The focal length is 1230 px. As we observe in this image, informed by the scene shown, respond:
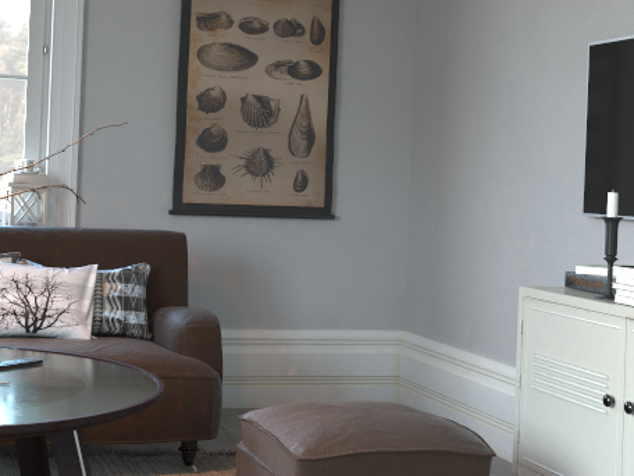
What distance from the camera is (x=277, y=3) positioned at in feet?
18.4

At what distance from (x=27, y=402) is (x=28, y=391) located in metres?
0.15

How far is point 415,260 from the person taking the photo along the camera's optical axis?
19.3ft

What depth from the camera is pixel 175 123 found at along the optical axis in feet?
18.2

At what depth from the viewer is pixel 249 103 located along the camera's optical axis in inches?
221

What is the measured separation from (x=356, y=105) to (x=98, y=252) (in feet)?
5.23

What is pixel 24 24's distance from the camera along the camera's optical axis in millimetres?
5331

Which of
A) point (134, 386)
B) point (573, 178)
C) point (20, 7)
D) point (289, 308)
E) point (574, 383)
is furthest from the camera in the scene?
point (289, 308)

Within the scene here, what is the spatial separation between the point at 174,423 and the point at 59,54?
75.4 inches

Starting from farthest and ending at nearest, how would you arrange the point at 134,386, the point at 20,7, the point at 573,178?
the point at 20,7, the point at 573,178, the point at 134,386

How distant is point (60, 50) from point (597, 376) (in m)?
2.92

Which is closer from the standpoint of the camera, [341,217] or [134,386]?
[134,386]

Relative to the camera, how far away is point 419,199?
5.83 metres

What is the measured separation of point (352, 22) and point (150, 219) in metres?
1.33

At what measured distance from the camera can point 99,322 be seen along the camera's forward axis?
15.2 ft

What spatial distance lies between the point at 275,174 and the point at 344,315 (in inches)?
29.4

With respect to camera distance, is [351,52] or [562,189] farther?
[351,52]

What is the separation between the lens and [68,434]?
3024 mm

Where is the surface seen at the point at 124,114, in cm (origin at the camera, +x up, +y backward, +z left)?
(55, -546, 86)

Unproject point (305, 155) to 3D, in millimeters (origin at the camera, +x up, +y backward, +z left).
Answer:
(384, -5714, 56)

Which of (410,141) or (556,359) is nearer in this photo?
(556,359)

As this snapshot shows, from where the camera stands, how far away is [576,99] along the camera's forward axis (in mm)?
4550

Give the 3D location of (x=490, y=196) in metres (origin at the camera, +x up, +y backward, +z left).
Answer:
(0.17, -5.17, -0.71)
